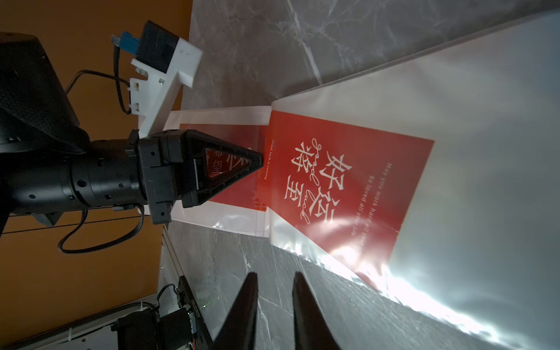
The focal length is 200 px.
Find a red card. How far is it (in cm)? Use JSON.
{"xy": [339, 178], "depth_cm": 15.7}
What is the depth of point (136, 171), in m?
0.167
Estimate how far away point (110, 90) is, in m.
0.459
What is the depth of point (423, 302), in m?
0.127
